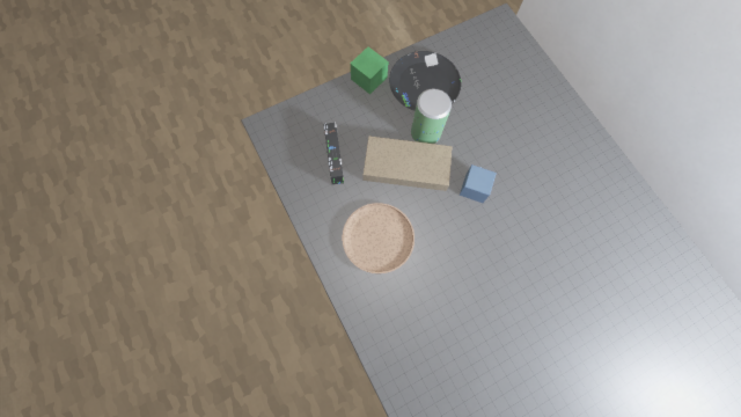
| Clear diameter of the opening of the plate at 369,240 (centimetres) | 13.8 |
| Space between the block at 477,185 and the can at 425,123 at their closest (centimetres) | 9.3 |
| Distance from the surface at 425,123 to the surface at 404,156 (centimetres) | 8.3 |
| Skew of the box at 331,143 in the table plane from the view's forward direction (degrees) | 11 |
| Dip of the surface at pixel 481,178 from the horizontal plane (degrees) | 0 |
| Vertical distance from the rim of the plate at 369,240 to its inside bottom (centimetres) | 1.0 |
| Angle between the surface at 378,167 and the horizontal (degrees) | 0 |
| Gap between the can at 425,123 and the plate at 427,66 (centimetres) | 0.9 |
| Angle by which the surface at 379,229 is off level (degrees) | 0 |
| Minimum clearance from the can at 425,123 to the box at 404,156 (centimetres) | 0.8 |
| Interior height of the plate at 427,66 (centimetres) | 1.0 |
